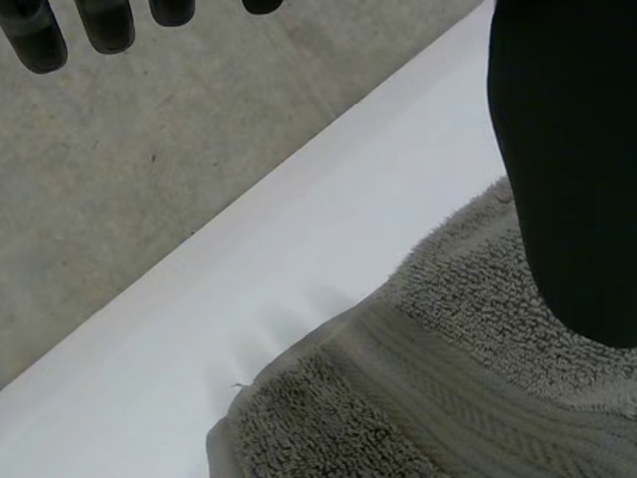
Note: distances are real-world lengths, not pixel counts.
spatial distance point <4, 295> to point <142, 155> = 8.6 in
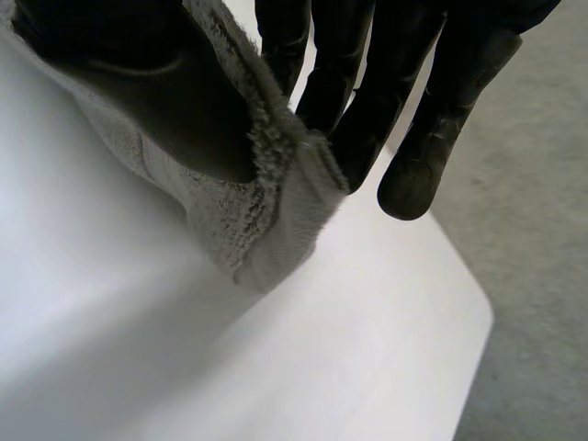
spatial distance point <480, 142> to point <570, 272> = 10.8 in
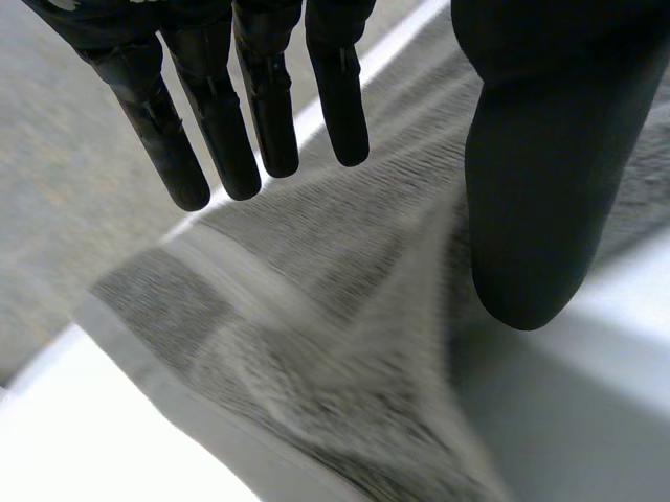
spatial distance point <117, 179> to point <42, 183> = 3.8 in
